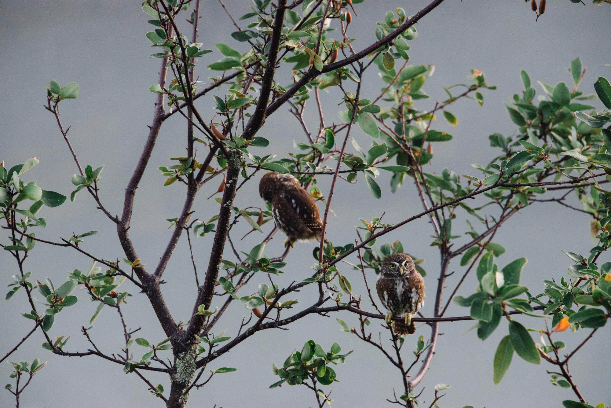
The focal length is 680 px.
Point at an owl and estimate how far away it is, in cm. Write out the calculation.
Position in the image: (400, 291)
Edges: (396, 253), (404, 334)
Size in pixels = √((404 - 396)² + (334 - 253)²) = 81 px
Physical size ≈ 15.5 cm
Depth = focal length × physical size / size in pixels = 680 × 15.5 / 81 = 130.1 cm
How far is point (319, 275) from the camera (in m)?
1.032
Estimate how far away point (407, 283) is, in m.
1.292
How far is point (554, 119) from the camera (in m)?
1.421
